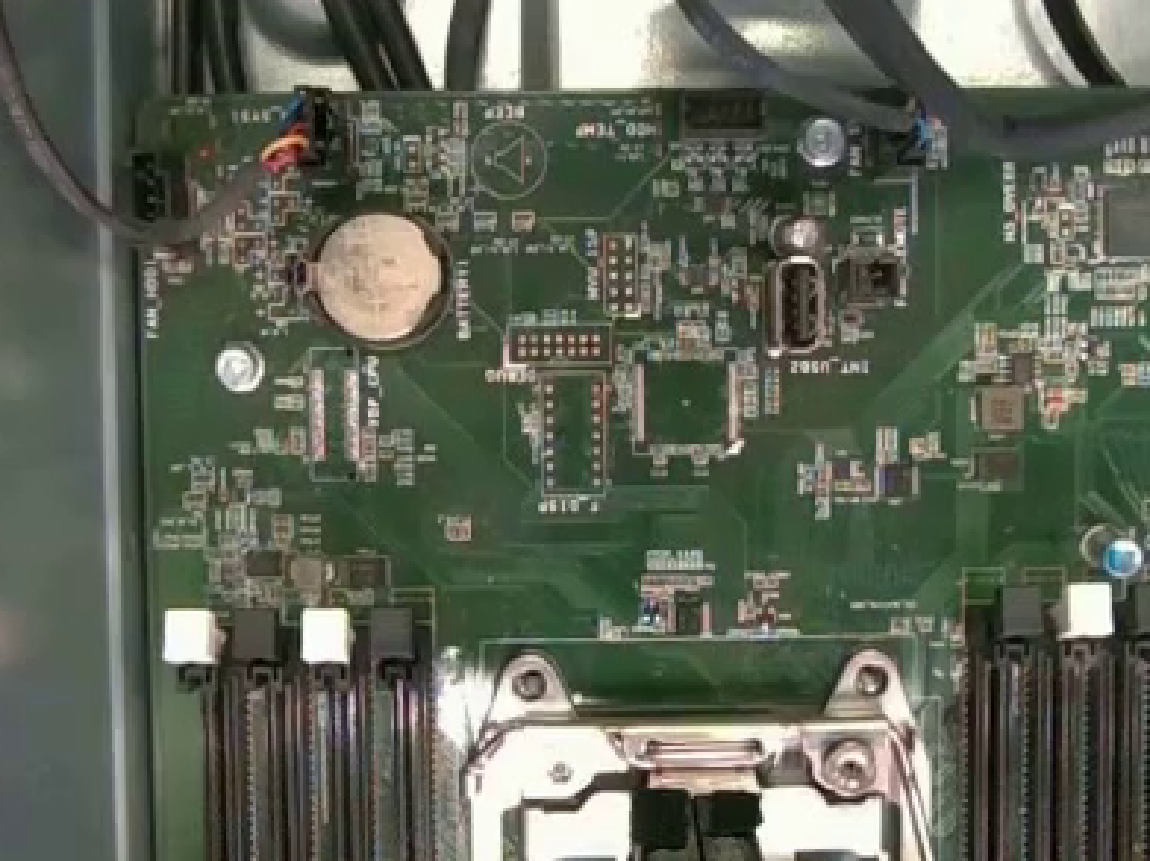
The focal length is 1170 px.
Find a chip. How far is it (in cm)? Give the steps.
Pixel: (1139, 213)
Edge pixels: (1136, 183), (1136, 257)
Size in the image = 257 − 183 = 74 px
Physical size ≈ 1.2 cm
Distance from the camera = focal length × physical size / size in the image = 1170 × 1.2 / 74 = 19.0 cm
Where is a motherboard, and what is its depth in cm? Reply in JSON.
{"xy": [1086, 530], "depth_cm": 19.2}
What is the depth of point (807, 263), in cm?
17.6
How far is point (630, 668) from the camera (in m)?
0.19
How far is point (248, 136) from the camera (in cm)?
18.8
